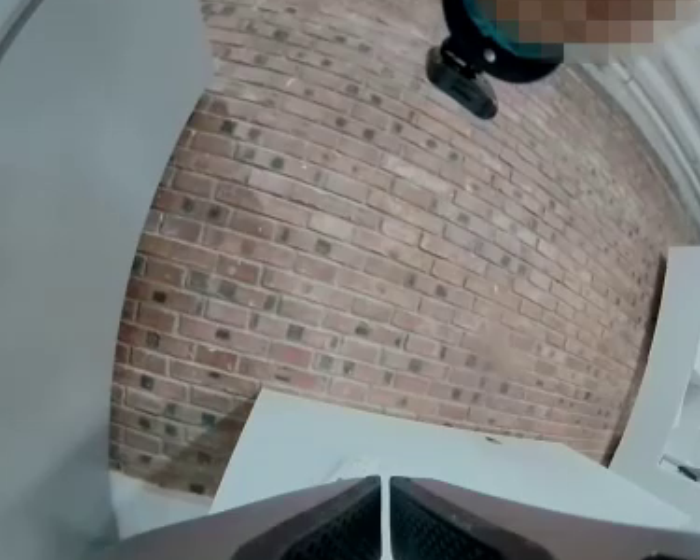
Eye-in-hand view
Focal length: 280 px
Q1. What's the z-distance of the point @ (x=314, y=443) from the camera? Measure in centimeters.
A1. 46.9

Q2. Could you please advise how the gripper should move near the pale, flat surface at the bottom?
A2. Please move slowly and keep the fingers clear of its edges to avoid bumping or scratching it.

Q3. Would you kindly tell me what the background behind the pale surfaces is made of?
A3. It is a wall of reddish-brown bricks with scattered dark marks.

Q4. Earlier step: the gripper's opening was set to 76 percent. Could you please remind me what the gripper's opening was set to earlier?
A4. The gripper's opening was set to 76 percent.

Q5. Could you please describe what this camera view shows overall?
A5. The view is tilted and looks towards a wall, with pale, smooth surfaces along the left, bottom and right. Dark gripper fingers reach in at the bottom edge. A dark object with a teal part is partly visible at the top, next to a pixelated patch.

